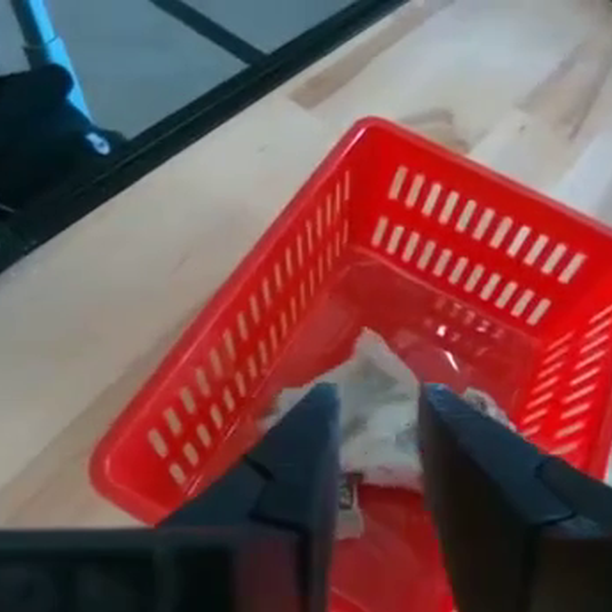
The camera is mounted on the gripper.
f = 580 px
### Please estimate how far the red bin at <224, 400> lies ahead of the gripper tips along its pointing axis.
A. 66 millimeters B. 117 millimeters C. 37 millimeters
A

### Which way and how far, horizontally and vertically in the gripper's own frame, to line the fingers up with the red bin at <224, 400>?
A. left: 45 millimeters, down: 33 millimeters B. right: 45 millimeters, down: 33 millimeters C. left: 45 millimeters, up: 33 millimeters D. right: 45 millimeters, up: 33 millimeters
A

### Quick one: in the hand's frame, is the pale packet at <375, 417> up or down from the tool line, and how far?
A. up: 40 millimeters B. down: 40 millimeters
B

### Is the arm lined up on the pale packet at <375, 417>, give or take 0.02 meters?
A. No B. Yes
A

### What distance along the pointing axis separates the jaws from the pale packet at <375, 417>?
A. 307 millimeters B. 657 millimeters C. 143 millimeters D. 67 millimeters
D

